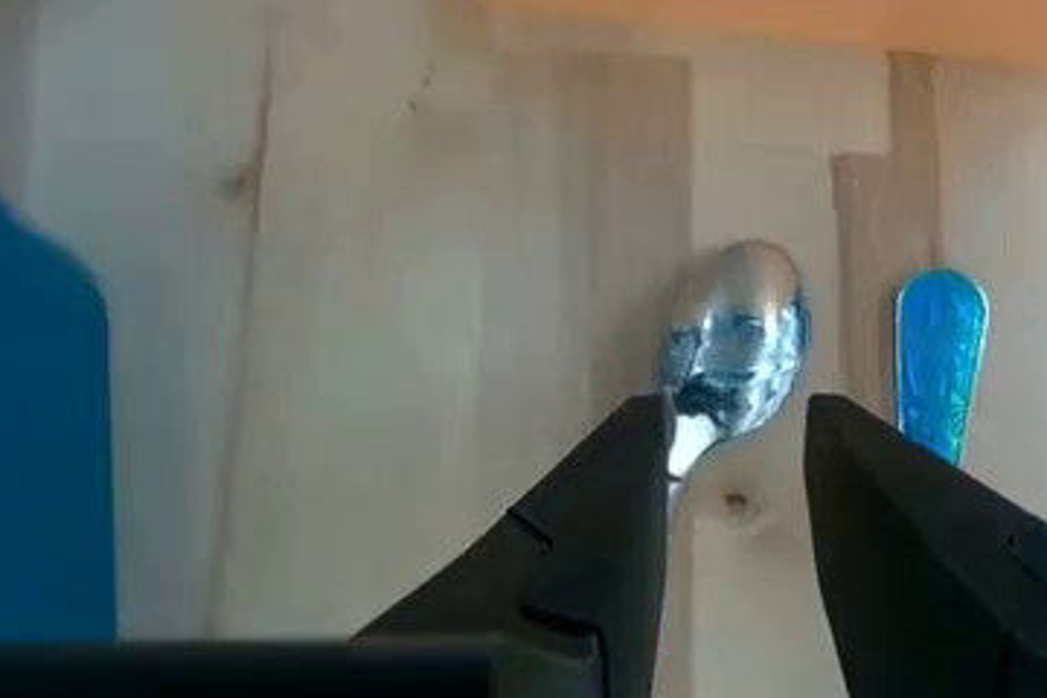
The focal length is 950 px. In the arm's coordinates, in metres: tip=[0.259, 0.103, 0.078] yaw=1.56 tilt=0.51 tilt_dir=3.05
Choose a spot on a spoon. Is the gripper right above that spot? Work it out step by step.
Spoon: pixel (734, 353)
Going straight down, the gripper lands at: (701, 437)
Gap right in the picture ≈ 0.006 m
Gap up in the picture ≈ 0.017 m
Picture right, in the arm's axes = (cos(yaw), sin(yaw)) = (cos(1.56), sin(1.56)) = (0.011, 1.000)
Picture up, in the arm's axes = (-sin(yaw), cos(yaw)) = (-1.000, 0.011)
Move = gap right * picture right + gap up * picture up = 0.006 * (0.011, 1.000) + 0.017 * (-1.000, 0.011) = (-0.017, 0.006) m
New position = tip + move = (0.259, 0.103) + (-0.017, 0.006) = (0.242, 0.109) m
Distance to move = sqrt((-0.017)^2 + 0.006^2) = 0.018 m
Lined up (within 0.02 m)? 0.018 < 0.02, so yes
